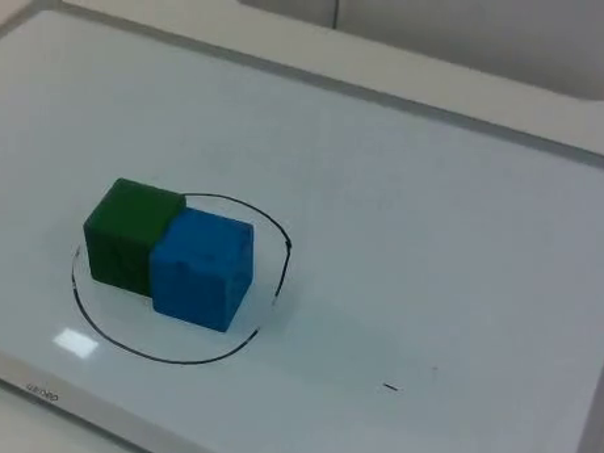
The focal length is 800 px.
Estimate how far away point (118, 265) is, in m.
0.504
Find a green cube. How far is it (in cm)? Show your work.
Pixel: (129, 235)
Edges: (107, 283), (147, 186)
Size in the image = √((147 - 107)² + (283 - 186)²) = 105 px
Actual size ≈ 6.7 cm
Depth = focal length × actual size / size in the image = 800 × 6.7 / 105 = 51.0 cm
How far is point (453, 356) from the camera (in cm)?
48.3
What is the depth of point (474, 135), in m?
0.626
